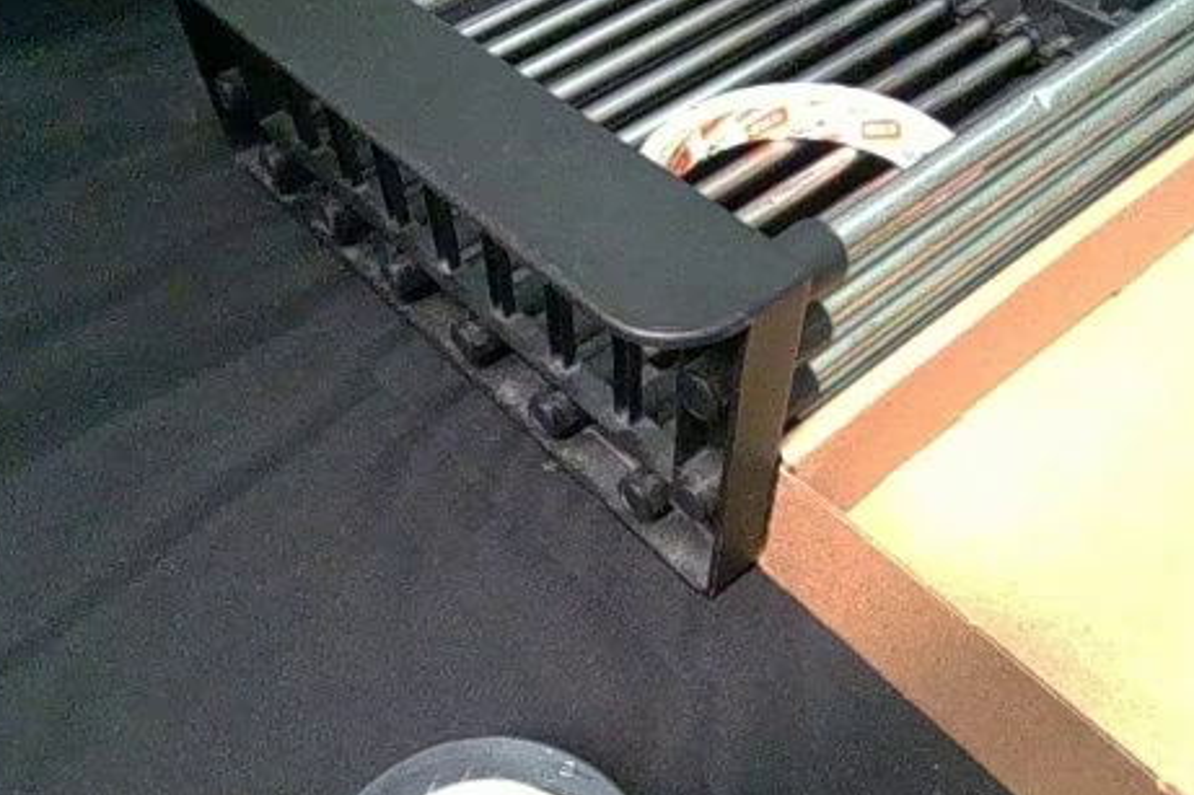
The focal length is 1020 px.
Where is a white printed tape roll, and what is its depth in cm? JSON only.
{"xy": [868, 120], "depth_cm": 27.8}
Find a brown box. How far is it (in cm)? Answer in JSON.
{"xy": [1104, 519], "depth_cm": 22.7}
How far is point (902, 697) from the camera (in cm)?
20.8
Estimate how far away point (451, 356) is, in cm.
26.2
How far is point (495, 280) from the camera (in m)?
0.24
